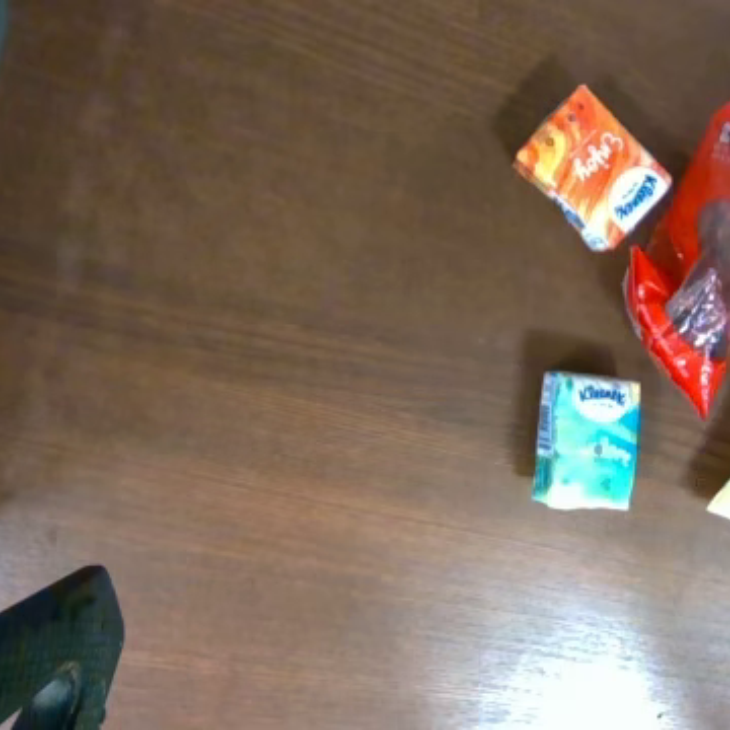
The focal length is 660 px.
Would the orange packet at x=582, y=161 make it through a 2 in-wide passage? nope
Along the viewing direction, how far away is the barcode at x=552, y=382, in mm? 370 mm
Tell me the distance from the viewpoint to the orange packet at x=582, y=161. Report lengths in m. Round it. 0.35 m
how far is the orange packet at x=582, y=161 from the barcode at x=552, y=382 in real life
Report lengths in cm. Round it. 12 cm
